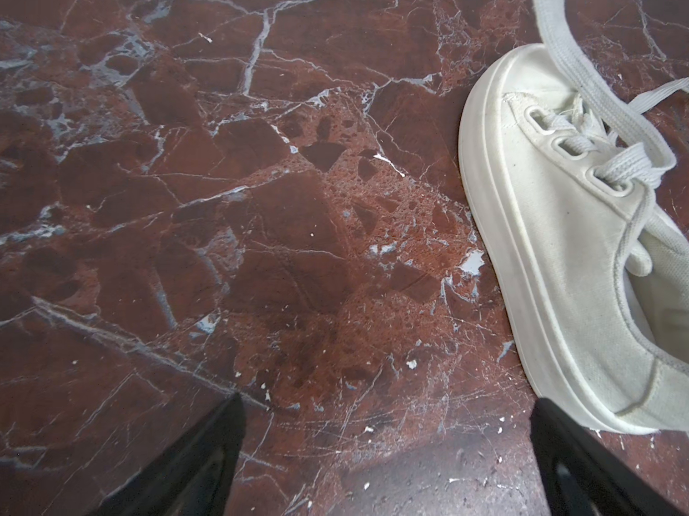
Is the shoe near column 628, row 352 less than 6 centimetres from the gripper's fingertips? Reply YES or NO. NO
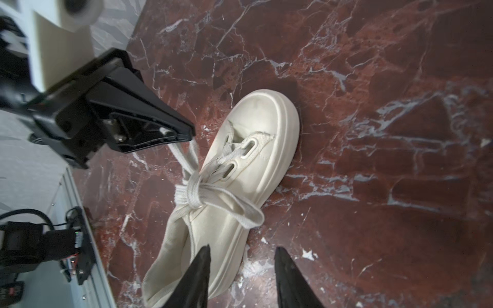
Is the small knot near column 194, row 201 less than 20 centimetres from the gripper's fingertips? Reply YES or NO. YES
